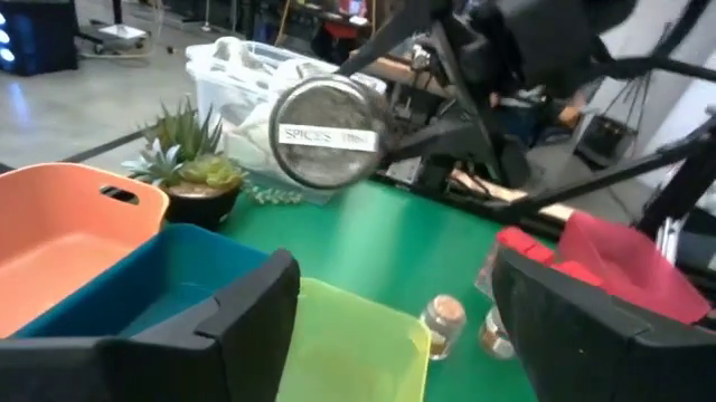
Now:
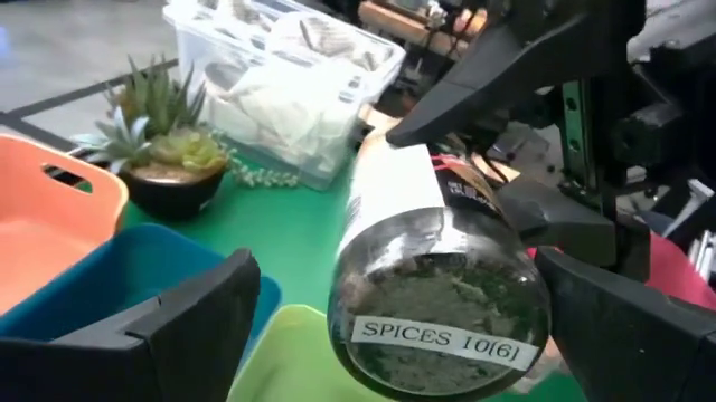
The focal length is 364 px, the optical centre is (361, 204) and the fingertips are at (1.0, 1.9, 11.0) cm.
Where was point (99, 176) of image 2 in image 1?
[144, 190]
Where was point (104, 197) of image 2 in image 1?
[148, 206]
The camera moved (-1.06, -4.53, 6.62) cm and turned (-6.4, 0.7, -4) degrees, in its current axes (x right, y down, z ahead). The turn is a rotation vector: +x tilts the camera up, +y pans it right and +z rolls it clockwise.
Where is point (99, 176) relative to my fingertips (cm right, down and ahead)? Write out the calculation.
Match in image 1: (144, 190)
Lens distortion: small
Without the rotation = (144, 190) rotated by (6.4, -0.7, 4) degrees = (138, 133)
Parallax in y = 133 - 176 = -43 px
Pixels from centre = 133 - 204 = -71 px
Depth = (focal length * move down - pixels from centre * move ahead) / parallax = (364 * (-4.53) - (-71) * 6.62) / (-43) = (-1648.92 - (-470.02)) / (-43) = -1178.9 / (-43) = 27.4 cm
Right of the camera ~ -20.0 cm
Down from the camera ~ -2.1 cm
From the fingertips = (right, down, depth) - fingertips = (-20.0, -2.1, 27.4) - (1.0, 1.9, 11.0) = (-21.0, -4.0, 16.4) cm
Is that point where the fingertips would close? no
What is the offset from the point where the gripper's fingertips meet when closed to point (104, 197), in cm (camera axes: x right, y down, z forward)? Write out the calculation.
Match in image 1: (148, 206)
Lens distortion: small
Without the rotation = (148, 206) rotated by (6.4, -0.7, 4) degrees = (142, 150)
Parallax in y = 150 - 197 = -47 px
Pixels from centre = 150 - 204 = -54 px
Depth = (focal length * move down - pixels from centre * move ahead) / parallax = (364 * (-4.53) - (-54) * 6.62) / (-47) = (-1648.92 - (-357.48)) / (-47) = -1291.44 / (-47) = 27.5 cm
Right of the camera ~ -19.7 cm
Down from the camera ~ -0.6 cm
From the fingertips = (right, down, depth) - fingertips = (-19.7, -0.6, 27.5) - (1.0, 1.9, 11.0) = (-20.7, -2.5, 16.5) cm
Is that point where the fingertips would close? no
